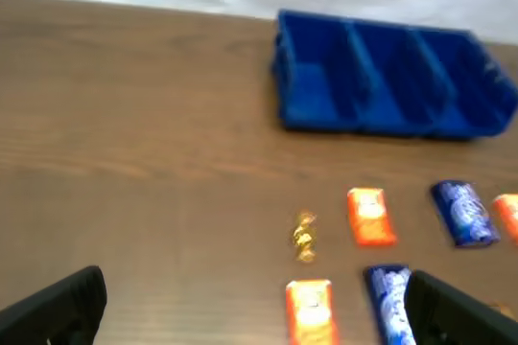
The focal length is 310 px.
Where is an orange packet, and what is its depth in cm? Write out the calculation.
Location: (368, 220)
Endpoints: (360, 188), (377, 245)
Span in the image = √((377 − 360)² + (245 − 188)²) = 59 px
Actual span ≈ 6.7 cm
Depth = focal length × actual span / span in the image = 310 × 6.7 / 59 = 35.2 cm
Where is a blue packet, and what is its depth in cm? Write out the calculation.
Location: (460, 207)
Endpoints: (447, 180), (479, 245)
Span in the image = √((479 − 447)² + (245 − 180)²) = 72 px
Actual span ≈ 7.6 cm
Depth = focal length × actual span / span in the image = 310 × 7.6 / 72 = 32.7 cm
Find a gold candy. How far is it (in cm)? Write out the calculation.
Location: (303, 236)
Endpoints: (304, 211), (304, 262)
Span in the image = 262 − 211 = 51 px
Actual span ≈ 5.5 cm
Depth = focal length × actual span / span in the image = 310 × 5.5 / 51 = 33.4 cm
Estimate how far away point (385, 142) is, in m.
0.42
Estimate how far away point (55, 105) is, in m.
0.38
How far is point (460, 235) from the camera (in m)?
0.33
